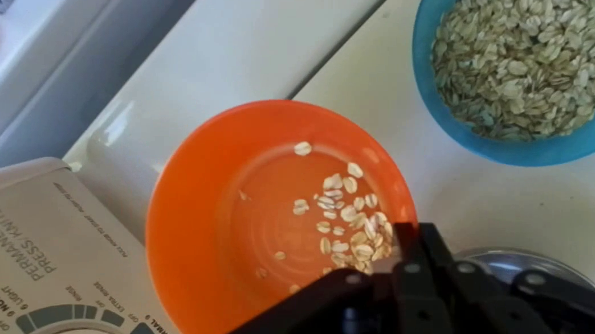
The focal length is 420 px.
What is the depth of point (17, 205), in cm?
23.7
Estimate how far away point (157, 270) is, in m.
0.181
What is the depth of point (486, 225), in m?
0.261
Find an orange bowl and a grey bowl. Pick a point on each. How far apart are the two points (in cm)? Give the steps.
Orange bowl: pixel (196, 227), depth ≈ 19.7 cm
Grey bowl: pixel (510, 264), depth ≈ 24.3 cm
Gap across the image ≈ 16.9 cm
Depth gap = 24.3 − 19.7 = 4.6 cm
Straight-line distance = √(gap across the image² + depth gap²) = √(16.9² + 4.6²) = 17.5 cm
